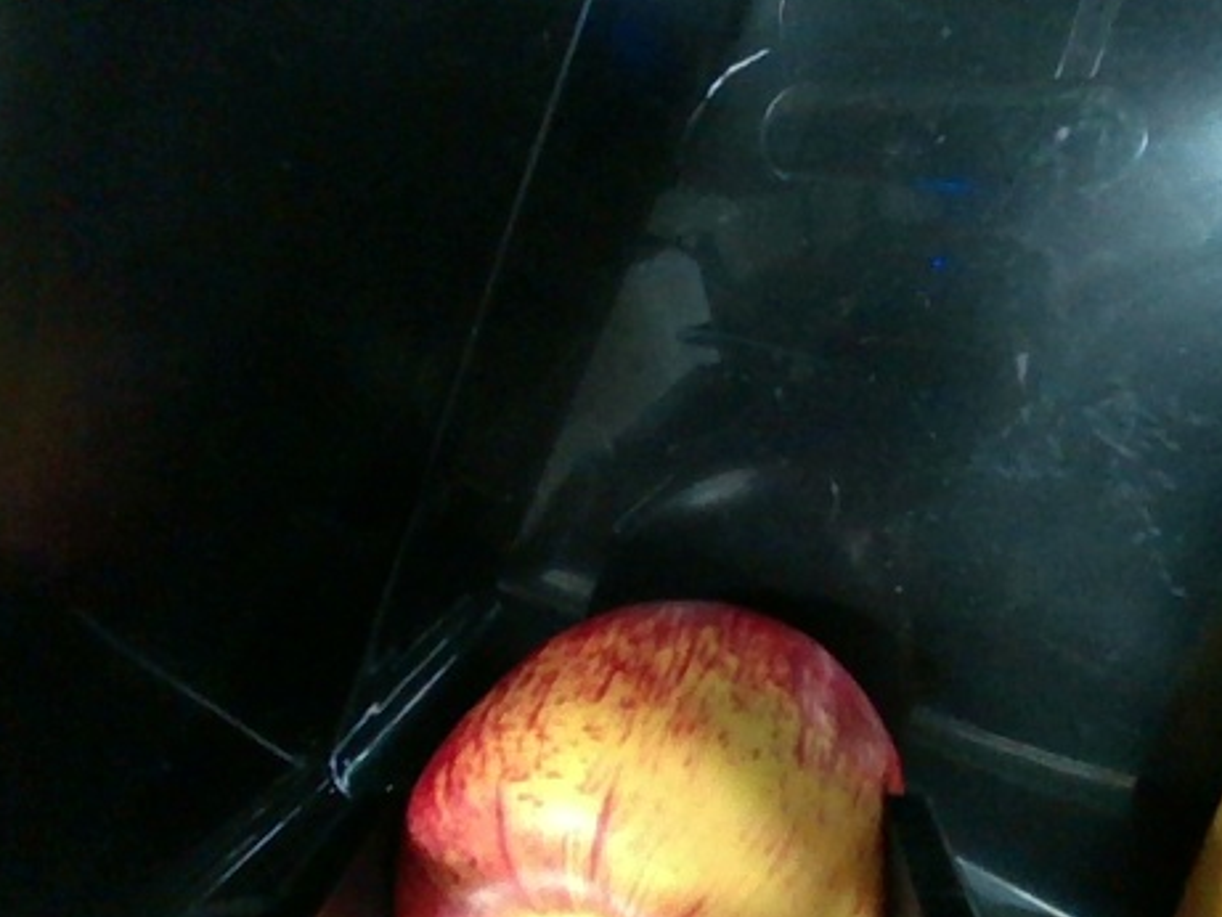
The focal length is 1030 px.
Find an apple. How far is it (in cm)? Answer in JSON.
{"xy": [640, 873], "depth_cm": 12.6}
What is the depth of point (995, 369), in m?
0.157
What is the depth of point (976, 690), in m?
0.174
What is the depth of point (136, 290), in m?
0.099
